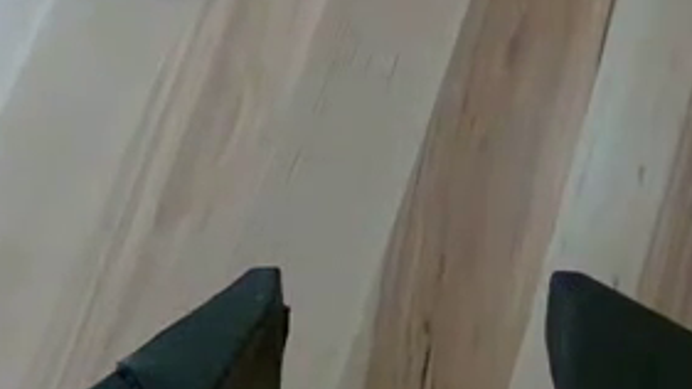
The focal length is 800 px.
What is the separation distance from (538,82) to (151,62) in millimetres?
123

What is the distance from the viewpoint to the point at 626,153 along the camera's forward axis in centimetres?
23.1

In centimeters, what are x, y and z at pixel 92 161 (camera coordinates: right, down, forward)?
(-7.9, -1.1, 25.1)

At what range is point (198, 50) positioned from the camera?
25.8 centimetres

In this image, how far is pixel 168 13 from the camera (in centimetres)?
26.3

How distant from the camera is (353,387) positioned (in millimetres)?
222

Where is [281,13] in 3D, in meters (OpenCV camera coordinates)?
(-0.021, -0.059, 0.258)

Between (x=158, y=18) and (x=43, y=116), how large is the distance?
49mm

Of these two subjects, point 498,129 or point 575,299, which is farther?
point 498,129

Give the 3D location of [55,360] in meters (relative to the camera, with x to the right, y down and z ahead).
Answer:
(-0.084, 0.048, 0.234)

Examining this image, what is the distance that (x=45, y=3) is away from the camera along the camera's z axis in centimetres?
27.0

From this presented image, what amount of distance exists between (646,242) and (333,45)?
0.111 meters

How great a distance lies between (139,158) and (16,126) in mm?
44

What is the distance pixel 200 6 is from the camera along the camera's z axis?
262 millimetres

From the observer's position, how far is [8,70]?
0.867 ft

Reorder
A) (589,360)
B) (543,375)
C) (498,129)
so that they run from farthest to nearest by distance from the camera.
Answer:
(498,129) > (543,375) > (589,360)

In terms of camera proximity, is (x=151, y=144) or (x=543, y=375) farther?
(x=151, y=144)

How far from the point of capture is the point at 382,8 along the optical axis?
0.254m

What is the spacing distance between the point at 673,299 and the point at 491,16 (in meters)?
0.101

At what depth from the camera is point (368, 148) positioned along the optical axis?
24.1 centimetres

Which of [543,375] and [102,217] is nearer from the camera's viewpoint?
[543,375]

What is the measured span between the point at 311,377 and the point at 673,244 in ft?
0.354

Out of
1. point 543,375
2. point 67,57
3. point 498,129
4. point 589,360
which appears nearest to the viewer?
point 589,360
